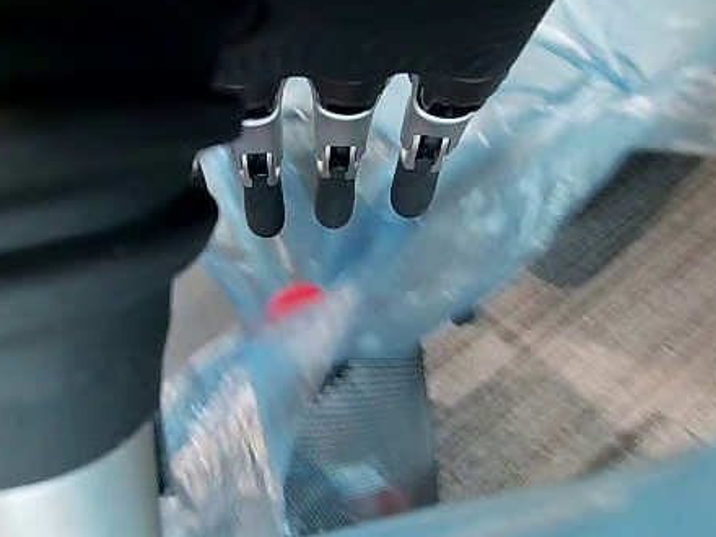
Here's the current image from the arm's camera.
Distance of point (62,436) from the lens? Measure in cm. 5.6
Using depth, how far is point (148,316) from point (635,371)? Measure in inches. 14.8
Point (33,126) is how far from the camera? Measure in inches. 1.6
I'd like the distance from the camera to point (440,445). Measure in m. 0.355
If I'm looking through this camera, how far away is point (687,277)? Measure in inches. 15.6
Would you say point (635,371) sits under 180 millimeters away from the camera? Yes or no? No.
